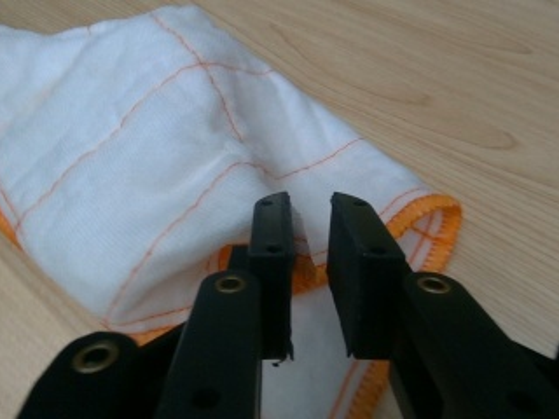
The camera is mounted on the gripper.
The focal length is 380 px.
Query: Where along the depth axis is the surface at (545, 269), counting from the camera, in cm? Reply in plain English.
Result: From the viewpoint of this photo, the surface at (545, 269) is 13.9 cm away.
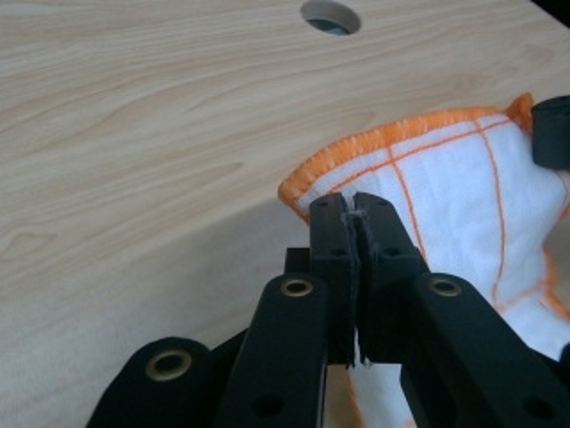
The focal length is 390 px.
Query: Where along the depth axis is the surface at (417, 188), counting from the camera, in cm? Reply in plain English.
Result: From the viewpoint of this photo, the surface at (417, 188) is 11.3 cm away.
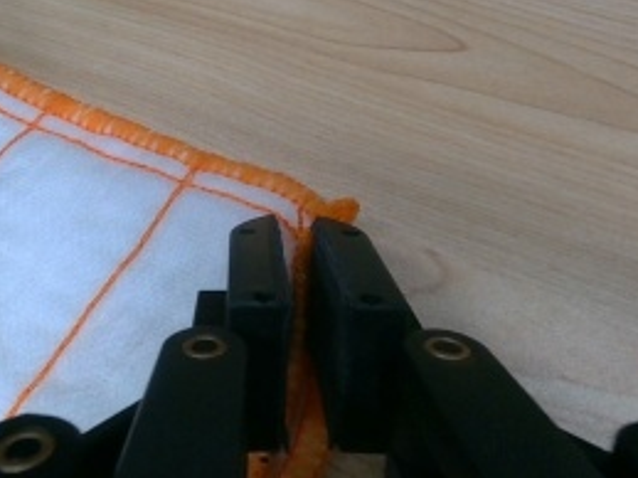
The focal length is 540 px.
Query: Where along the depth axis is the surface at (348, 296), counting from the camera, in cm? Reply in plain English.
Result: From the viewpoint of this photo, the surface at (348, 296) is 7.6 cm away.
